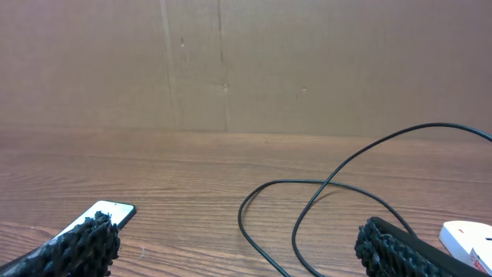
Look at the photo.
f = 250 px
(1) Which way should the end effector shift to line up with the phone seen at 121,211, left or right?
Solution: Easy: left.
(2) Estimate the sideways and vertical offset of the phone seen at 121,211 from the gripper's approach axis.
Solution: It's 18.7 cm left and 18.8 cm down.
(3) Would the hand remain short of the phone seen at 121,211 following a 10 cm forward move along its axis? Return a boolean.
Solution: True
